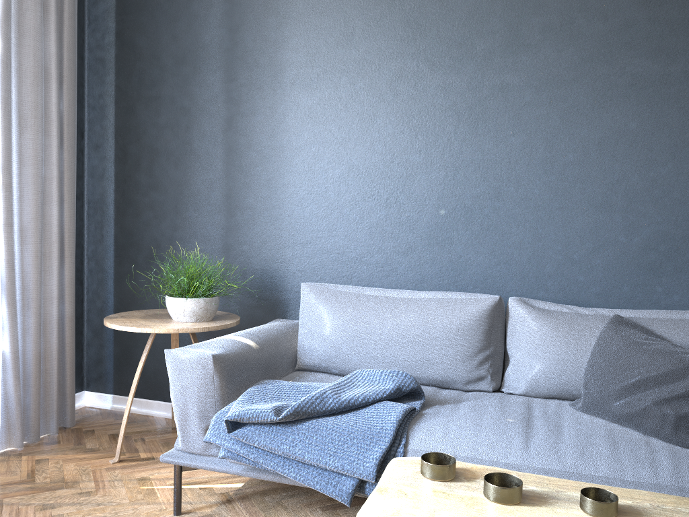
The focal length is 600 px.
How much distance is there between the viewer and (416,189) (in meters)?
2.72

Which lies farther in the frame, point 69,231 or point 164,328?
point 69,231

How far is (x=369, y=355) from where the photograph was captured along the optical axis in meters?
2.41

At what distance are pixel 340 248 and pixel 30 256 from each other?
1.41m

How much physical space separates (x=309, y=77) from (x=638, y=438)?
2058 mm

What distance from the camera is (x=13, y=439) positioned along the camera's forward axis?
2675 millimetres

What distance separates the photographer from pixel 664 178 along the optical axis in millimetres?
2413

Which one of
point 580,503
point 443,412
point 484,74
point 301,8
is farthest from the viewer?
point 301,8

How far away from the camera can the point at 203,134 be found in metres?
3.04

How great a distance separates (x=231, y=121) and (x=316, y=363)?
1312 millimetres

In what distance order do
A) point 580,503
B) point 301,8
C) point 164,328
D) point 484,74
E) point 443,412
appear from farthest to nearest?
point 301,8, point 484,74, point 164,328, point 443,412, point 580,503

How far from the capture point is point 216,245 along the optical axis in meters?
3.05

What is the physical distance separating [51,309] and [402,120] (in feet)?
6.13

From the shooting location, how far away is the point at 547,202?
2.55 meters

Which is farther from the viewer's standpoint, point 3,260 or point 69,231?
point 69,231

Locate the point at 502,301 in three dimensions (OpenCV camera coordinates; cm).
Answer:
(63, 13, 238)

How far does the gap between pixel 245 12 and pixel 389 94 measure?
856 mm

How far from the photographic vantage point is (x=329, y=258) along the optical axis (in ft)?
9.41

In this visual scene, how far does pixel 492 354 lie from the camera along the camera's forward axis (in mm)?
2360

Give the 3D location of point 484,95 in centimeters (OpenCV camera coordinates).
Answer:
(61, -76, 261)

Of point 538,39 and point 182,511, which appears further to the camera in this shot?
point 538,39

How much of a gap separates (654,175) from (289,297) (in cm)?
170

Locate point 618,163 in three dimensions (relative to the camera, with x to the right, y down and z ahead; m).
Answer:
(1.13, -0.43, 2.46)
